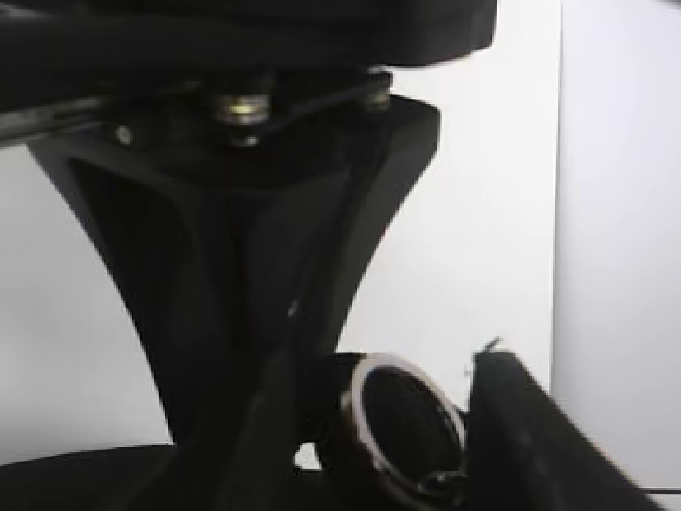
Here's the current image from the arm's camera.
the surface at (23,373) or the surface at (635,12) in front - The surface at (23,373).
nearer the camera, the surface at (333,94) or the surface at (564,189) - The surface at (333,94).
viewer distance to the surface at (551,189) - 496 mm.
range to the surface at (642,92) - 499 mm.
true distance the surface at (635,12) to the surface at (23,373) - 406 mm.
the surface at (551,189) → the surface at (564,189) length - 27 mm.
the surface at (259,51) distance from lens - 107 mm.
